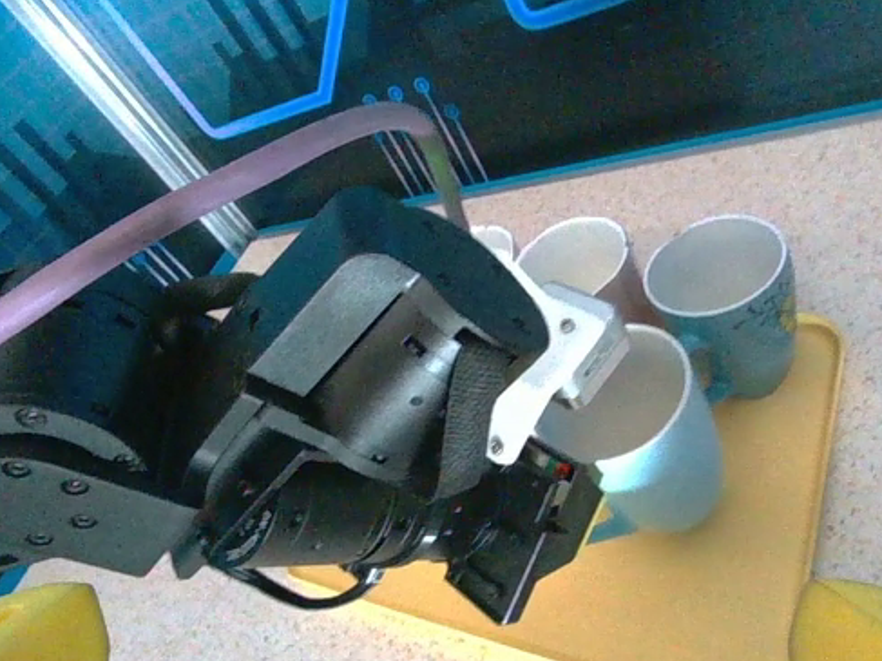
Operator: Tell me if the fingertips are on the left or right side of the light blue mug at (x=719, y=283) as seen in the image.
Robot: left
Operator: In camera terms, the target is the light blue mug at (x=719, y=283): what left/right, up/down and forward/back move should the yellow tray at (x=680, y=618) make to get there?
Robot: right: 3.6cm, then up: 19.3cm, then forward: 3.6cm
